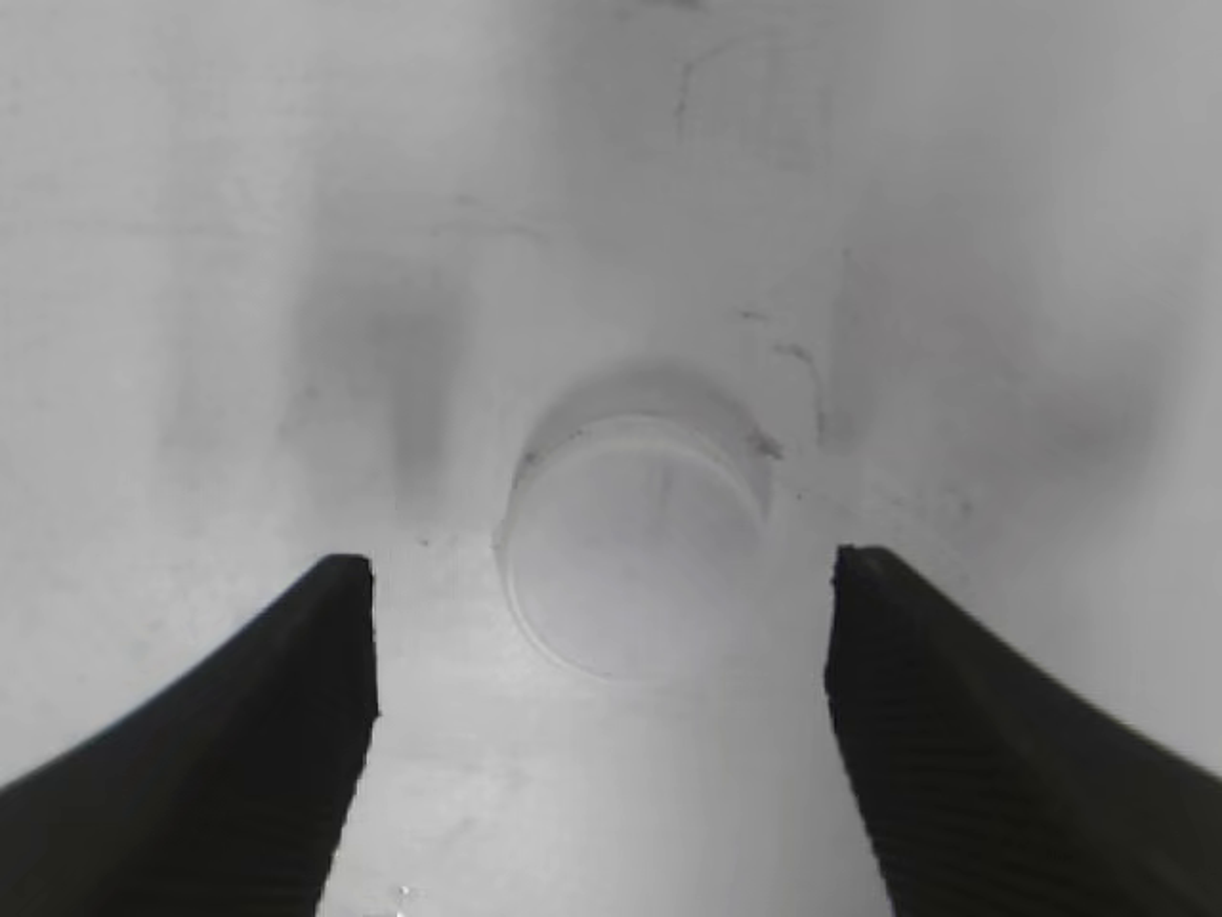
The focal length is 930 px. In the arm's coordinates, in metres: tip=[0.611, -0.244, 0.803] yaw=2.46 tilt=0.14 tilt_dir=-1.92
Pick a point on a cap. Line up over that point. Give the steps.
Cap: at (634, 547)
Spot straight below the gripper: (610, 553)
Gap right in the image: about 0.004 m
Gap up in the image: about 0.002 m
Image right, in the arm's axes = (cos(yaw), sin(yaw)) = (cos(2.46), sin(2.46)) = (-0.777, 0.630)
Image up, in the arm's axes = (-sin(yaw), cos(yaw)) = (-0.630, -0.777)
Move = gap right * image right + gap up * image up = 0.004 * (-0.777, 0.630) + 0.002 * (-0.630, -0.777) = (-0.004, 0.001) m
New position = tip + move = (0.611, -0.244) + (-0.004, 0.001) = (0.607, -0.243) m
Distance to move = sqrt((-0.004)^2 + 0.001^2) = 0.004 m
Lined up already (within 0.02 m)? 0.004 < 0.02, so yes
